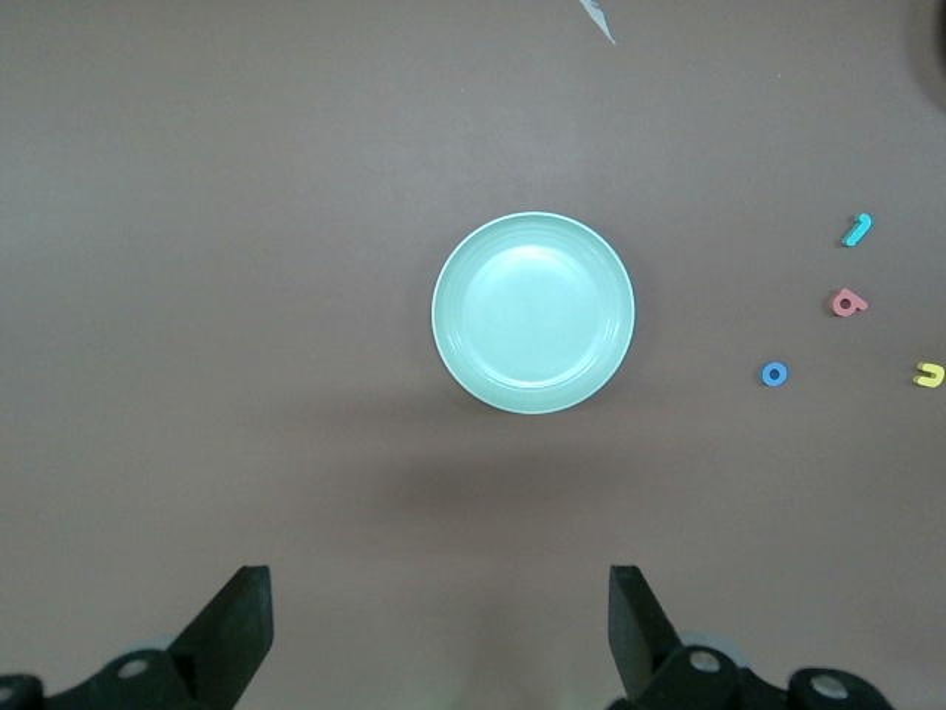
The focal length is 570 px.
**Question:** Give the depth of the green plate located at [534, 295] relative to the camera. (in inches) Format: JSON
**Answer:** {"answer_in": 22.7}

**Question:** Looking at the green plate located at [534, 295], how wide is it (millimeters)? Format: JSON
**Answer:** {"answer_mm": 197}

